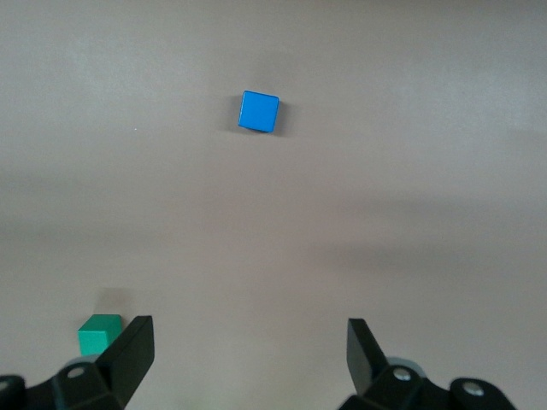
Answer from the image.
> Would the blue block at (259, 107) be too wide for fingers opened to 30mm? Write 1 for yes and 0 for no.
1
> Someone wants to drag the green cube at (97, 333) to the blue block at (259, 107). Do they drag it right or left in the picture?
right
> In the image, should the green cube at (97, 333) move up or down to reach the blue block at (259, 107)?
up
